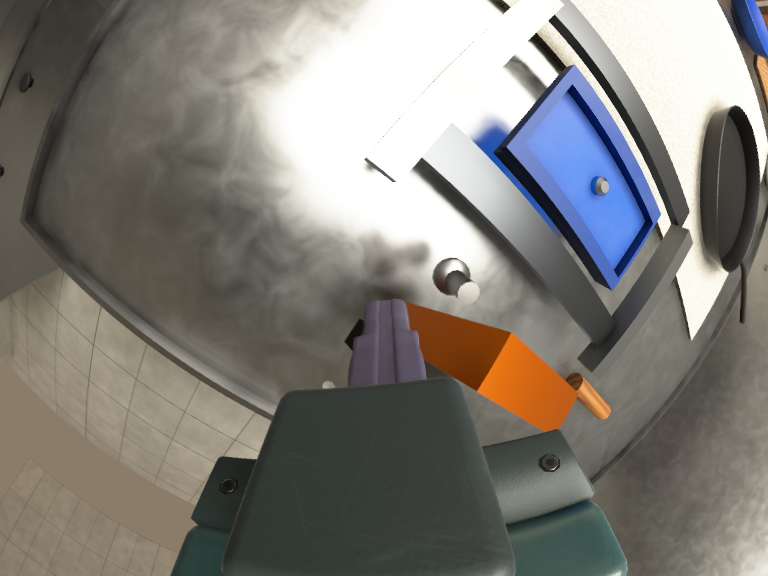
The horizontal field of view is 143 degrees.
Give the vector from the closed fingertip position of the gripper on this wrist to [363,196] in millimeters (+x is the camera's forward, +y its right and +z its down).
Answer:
(140, -23, -109)

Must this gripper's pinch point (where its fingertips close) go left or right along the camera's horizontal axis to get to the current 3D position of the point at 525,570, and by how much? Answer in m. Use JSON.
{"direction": "right", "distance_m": 0.020}

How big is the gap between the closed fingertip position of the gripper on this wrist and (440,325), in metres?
0.034

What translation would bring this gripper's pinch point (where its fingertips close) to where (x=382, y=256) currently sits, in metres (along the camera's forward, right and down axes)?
(0.166, -0.003, -0.049)

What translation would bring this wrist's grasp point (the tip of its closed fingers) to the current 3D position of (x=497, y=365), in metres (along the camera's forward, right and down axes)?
(-0.043, 0.048, 0.020)

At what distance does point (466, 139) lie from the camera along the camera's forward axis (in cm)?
22.4

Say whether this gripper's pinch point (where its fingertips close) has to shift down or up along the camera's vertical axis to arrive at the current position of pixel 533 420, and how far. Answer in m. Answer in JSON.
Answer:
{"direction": "down", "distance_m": 0.056}

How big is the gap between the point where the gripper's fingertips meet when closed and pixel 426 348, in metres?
0.032

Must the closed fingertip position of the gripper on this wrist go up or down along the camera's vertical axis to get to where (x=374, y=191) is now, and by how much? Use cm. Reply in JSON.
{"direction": "up", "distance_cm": 11.4}

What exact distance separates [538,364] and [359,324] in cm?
15.9

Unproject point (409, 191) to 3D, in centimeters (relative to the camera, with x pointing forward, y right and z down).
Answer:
(31.2, 2.7, -10.2)

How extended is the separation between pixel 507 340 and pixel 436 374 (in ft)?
0.495

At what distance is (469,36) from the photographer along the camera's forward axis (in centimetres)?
25.3

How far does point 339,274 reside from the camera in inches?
13.19

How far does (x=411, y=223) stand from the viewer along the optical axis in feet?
1.067

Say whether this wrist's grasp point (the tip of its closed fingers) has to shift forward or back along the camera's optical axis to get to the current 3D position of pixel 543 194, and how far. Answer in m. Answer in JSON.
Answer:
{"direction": "forward", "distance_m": 0.065}

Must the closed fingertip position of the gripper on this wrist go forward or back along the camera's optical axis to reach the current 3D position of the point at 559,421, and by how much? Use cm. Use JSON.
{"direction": "back", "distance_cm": 2.0}

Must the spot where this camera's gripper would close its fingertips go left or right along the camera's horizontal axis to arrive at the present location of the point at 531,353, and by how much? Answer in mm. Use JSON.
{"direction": "right", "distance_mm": 69}

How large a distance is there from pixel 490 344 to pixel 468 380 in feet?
0.063

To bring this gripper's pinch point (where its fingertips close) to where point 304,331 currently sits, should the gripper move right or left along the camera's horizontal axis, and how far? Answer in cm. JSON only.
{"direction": "left", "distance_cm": 9.6}
